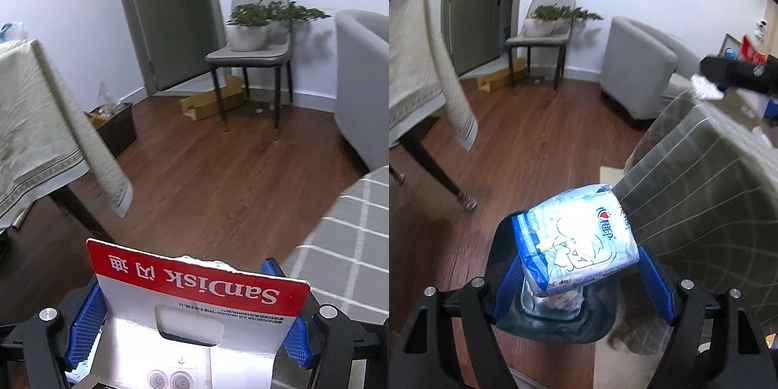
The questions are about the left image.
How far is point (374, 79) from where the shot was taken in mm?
624

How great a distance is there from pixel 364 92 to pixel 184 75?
6.383 ft

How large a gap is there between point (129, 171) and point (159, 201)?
0.332m

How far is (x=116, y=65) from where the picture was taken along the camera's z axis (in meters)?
1.830

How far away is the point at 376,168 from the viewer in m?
0.748

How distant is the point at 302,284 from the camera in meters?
0.065

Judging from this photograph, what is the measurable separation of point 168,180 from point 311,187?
616 mm

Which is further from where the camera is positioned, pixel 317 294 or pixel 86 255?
pixel 86 255

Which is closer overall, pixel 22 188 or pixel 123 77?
pixel 22 188

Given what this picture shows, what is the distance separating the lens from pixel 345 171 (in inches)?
38.30

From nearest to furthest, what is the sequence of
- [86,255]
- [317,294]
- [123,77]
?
[317,294]
[86,255]
[123,77]

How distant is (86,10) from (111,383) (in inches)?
83.69

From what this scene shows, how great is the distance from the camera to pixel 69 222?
1.051m

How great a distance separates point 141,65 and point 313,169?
175.1 cm

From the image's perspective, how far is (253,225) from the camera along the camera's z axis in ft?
2.818

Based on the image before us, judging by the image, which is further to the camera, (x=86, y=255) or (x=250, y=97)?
(x=250, y=97)

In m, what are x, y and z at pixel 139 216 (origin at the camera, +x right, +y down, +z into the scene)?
(-0.221, 0.089, 1.002)

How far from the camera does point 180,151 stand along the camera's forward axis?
1.310 metres

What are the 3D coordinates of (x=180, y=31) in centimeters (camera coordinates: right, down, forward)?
(-12.7, -157.0, 207.9)

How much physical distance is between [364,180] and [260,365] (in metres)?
0.203

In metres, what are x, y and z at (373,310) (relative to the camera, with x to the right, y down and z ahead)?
(0.115, 0.074, 0.120)

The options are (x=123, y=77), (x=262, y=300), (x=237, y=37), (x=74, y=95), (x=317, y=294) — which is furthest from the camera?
(x=123, y=77)

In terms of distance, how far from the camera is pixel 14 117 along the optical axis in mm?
347
